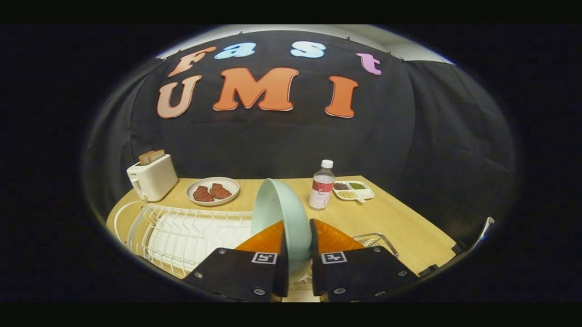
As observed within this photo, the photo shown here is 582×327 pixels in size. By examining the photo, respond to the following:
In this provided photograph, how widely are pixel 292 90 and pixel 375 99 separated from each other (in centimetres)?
43.6

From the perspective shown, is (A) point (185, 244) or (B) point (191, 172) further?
(B) point (191, 172)

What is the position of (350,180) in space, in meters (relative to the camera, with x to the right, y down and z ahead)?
(0.253, 0.058, 0.629)

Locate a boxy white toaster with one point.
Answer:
[152, 178]

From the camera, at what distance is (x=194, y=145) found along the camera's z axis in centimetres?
55.8

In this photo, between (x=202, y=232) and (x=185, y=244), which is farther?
(x=202, y=232)

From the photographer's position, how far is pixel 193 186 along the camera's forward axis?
1.517 feet

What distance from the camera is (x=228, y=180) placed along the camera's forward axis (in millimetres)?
544

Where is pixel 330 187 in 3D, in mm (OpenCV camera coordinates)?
(102, 58, 402)

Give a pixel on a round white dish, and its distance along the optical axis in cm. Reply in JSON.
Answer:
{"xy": [213, 190], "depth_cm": 45.4}

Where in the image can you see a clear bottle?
[322, 185]

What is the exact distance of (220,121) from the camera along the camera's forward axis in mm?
540

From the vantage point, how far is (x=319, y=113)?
59.7 centimetres

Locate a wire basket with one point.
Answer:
(377,240)

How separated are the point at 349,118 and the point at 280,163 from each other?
40.5cm

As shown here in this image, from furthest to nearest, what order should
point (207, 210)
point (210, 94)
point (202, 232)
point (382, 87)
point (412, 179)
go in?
point (412, 179) > point (382, 87) > point (210, 94) > point (207, 210) > point (202, 232)

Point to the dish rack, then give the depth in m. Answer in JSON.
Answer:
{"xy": [182, 231], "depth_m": 0.257}

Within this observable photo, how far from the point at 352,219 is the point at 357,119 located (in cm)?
52.7

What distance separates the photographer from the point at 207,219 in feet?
1.070

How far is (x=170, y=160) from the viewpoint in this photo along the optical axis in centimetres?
43.8

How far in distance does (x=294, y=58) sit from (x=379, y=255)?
2.421 ft

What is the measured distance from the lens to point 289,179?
65.9 cm

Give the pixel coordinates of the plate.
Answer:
(279, 213)
